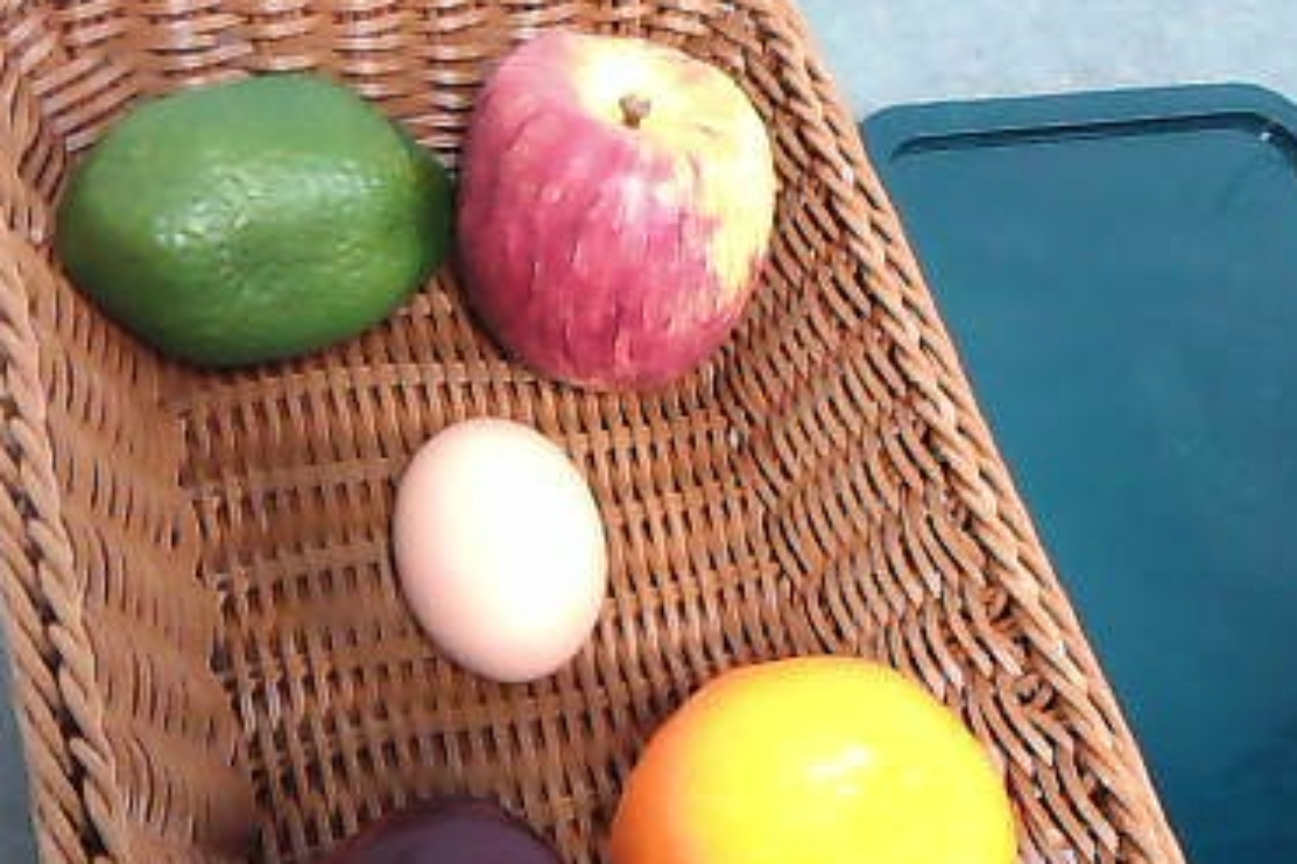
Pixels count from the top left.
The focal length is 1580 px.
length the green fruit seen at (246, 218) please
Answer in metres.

approximately 0.082 metres

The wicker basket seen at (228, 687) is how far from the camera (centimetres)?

approximately 33.1 centimetres

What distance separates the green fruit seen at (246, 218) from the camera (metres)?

approximately 0.325 metres

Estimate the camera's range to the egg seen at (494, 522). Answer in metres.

approximately 0.320 metres

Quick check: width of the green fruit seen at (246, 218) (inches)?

approximately 2.2 inches

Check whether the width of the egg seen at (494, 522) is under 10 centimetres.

yes

